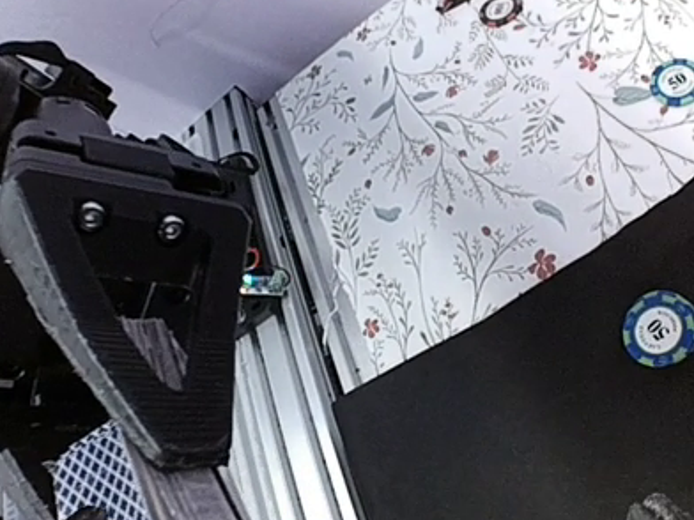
Point (282, 257) — depth?
51.1 centimetres
Looking at this photo, is point (206, 237) or point (455, 519) farther from where the picture was taken?
point (455, 519)
So how far away from us is point (496, 161) in this picture?
41.8 centimetres
Could you work out the distance between point (684, 494) and point (377, 377)?
20.0 centimetres
From this vantage point, how far off is point (377, 377)?
38.2 centimetres
Straight-line distance, point (206, 237) to point (455, 519)?
25.3 centimetres
